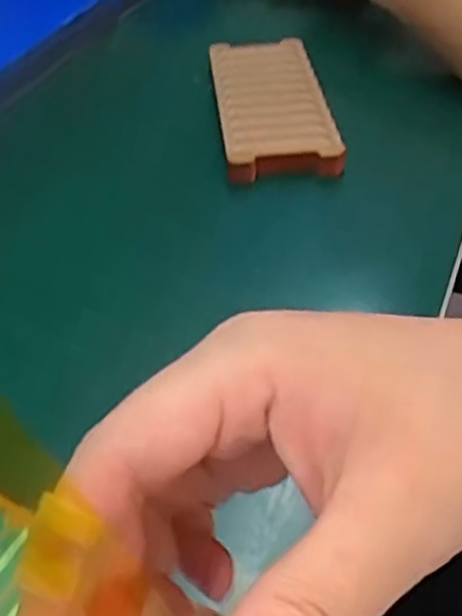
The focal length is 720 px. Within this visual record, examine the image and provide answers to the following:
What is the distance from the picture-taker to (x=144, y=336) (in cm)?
64.5

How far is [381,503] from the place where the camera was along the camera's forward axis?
0.144 metres

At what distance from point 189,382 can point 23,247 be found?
0.479 m

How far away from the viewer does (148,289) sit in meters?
0.636

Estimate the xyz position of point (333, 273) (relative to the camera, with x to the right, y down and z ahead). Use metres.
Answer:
(0.090, -0.031, 0.639)

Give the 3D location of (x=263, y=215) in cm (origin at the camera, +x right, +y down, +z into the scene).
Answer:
(2.8, -7.9, 61.6)

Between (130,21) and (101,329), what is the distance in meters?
0.272

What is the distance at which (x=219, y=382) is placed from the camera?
0.152m

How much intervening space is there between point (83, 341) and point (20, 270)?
0.085 metres

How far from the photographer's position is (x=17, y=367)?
0.631m

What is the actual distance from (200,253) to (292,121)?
0.195 meters

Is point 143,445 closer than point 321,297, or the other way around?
point 143,445

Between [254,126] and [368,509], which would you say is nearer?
[368,509]

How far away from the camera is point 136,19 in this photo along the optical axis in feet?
2.065

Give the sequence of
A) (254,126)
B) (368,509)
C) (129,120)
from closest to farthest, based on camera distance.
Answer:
(368,509) → (254,126) → (129,120)

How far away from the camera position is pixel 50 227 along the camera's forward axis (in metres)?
0.595

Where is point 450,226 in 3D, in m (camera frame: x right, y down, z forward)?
(0.181, -0.067, 0.597)

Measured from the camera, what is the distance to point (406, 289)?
0.640m

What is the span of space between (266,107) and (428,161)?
16.7 centimetres

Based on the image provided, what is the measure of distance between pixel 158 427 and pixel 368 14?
1.850 ft

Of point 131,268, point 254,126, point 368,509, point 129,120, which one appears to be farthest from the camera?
point 131,268

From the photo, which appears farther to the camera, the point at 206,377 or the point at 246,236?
the point at 246,236

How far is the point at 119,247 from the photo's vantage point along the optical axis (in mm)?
616
